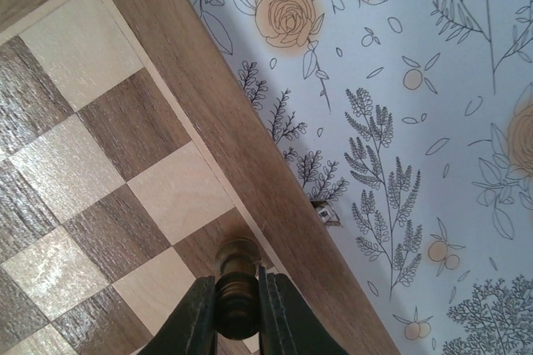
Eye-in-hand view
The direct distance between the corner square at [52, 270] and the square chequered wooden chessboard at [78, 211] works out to 27 millimeters.
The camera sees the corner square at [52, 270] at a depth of 125 millimeters.
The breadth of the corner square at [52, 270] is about 29 millimeters.
